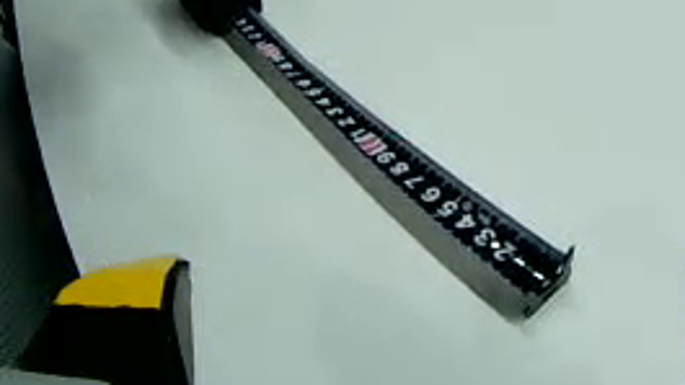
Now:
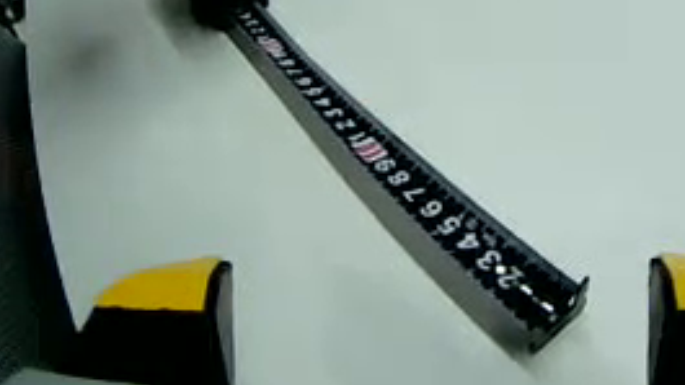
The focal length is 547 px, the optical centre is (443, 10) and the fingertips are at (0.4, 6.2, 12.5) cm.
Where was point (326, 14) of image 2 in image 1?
[319, 19]
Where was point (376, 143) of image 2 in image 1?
[376, 138]
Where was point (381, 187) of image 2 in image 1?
[384, 176]
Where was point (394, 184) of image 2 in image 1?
[395, 174]
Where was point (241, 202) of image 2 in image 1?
[247, 196]
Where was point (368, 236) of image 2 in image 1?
[371, 221]
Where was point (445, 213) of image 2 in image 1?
[444, 197]
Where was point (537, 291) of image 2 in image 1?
[529, 262]
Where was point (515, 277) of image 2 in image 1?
[509, 251]
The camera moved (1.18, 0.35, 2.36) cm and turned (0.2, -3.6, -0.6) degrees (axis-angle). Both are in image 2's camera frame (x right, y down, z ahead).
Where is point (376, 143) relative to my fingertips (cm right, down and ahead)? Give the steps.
In image 1: (376, 138)
Lens distortion: small
Corrected for the turn = (376, 138) rotated by (-0.2, 3.6, 0.6) degrees = (409, 139)
Disparity in x = 409 - 376 = 33 px
Pixels from centre = 409 - 443 = -34 px
Depth = (focal length · move right - pixels from centre · move ahead) / disparity = (547 · 1.18 - (-34) · 2.36) / 33 = (645.46 - (-80.24)) / 33 = 725.7 / 33 = 22.0 cm
Right of the camera ≈ -2.8 cm
Down from the camera ≈ 5.5 cm
From the fingertips = (right, down, depth) - fingertips = (-2.8, 5.5, 22.0) - (0.4, 6.2, 12.5) = (-3.2, -0.7, 9.5) cm
Between the fingers? no
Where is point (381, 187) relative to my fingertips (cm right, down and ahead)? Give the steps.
In image 1: (384, 176)
Lens distortion: small
Corrected for the turn = (384, 176) rotated by (-0.2, 3.6, 0.6) degrees = (417, 177)
Disparity in x = 417 - 381 = 36 px
Pixels from centre = 417 - 443 = -26 px
Depth = (focal length · move right - pixels from centre · move ahead) / disparity = (547 · 1.18 - (-26) · 2.36) / 36 = (645.46 - (-61.36)) / 36 = 706.82 / 36 = 19.6 cm
Right of the camera ≈ -2.3 cm
Down from the camera ≈ 6.6 cm
From the fingertips = (right, down, depth) - fingertips = (-2.3, 6.6, 19.6) - (0.4, 6.2, 12.5) = (-2.7, 0.4, 7.1) cm
Between the fingers? no
